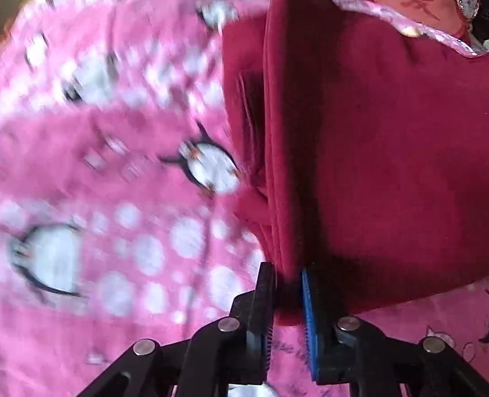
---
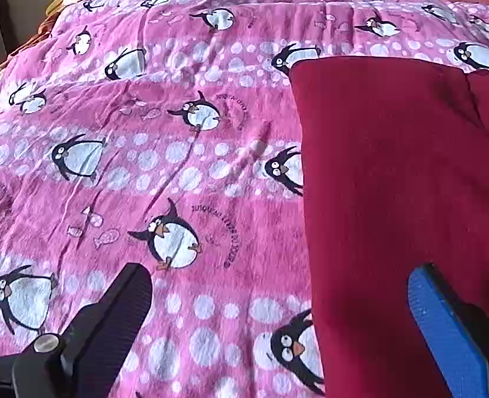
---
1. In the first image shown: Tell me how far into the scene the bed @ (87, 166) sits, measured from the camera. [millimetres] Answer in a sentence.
The camera is separated from the bed @ (87, 166) by 160 millimeters.
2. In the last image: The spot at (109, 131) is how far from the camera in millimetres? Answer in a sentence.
Looking through the camera, the spot at (109, 131) is about 314 millimeters away.
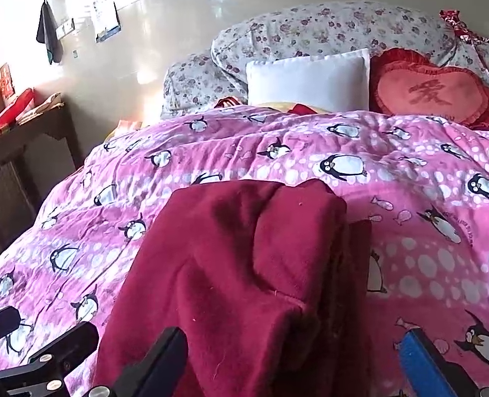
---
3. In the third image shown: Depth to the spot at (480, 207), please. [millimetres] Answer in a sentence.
The estimated depth of the spot at (480, 207) from the camera is 275 millimeters.
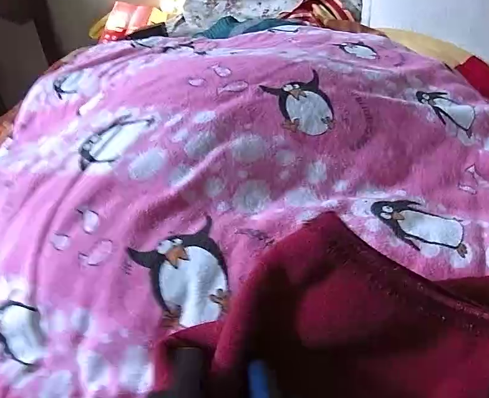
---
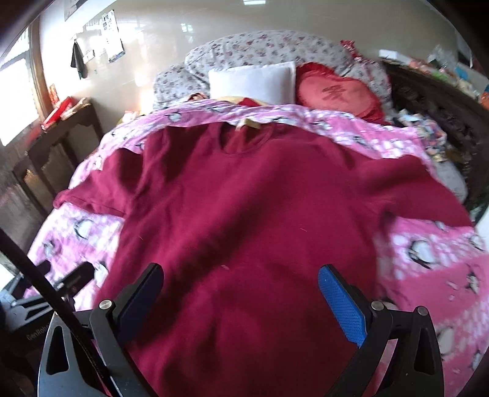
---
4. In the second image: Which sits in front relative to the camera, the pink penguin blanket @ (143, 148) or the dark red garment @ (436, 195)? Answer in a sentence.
Of the pink penguin blanket @ (143, 148) and the dark red garment @ (436, 195), the camera is closer to the dark red garment.
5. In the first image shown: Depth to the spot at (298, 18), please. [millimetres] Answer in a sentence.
Measured from the camera, the spot at (298, 18) is 158 millimeters away.
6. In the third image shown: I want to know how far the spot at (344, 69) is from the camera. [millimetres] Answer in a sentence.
The spot at (344, 69) lies at roughly 858 millimeters from the camera.
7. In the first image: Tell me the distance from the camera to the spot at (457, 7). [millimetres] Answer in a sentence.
Seen from the camera, the spot at (457, 7) lies at a depth of 534 millimeters.
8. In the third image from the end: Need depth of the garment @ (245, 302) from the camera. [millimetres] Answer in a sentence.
The garment @ (245, 302) appears at a camera distance of 170 millimeters.
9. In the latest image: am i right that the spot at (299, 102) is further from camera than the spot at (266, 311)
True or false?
True.
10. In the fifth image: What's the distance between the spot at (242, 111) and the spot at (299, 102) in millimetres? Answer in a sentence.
The spot at (242, 111) and the spot at (299, 102) sit about 428 millimeters from each other.
